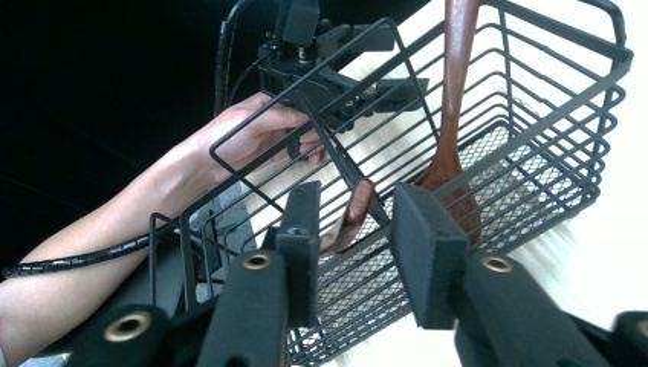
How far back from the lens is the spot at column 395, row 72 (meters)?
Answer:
Estimated at 0.357 m.
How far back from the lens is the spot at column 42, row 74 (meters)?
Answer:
Estimated at 0.869 m.
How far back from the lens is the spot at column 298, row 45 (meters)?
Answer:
Estimated at 0.246 m.
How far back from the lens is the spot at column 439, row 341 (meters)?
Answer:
Estimated at 0.212 m.
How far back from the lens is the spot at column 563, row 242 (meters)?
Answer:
Estimated at 0.206 m.
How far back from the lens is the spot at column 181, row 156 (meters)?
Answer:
Estimated at 0.294 m.
